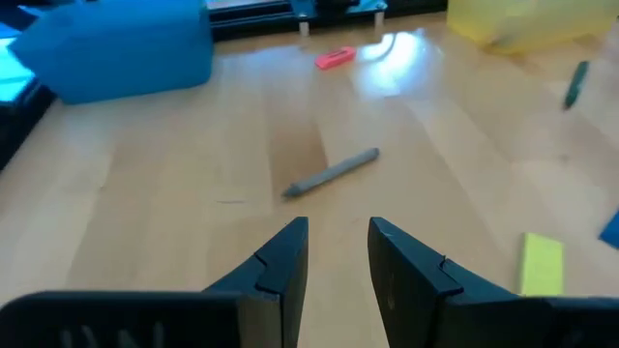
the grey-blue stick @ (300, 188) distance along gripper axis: 12 cm
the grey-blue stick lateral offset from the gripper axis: 2 cm left
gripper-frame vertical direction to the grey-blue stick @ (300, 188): down
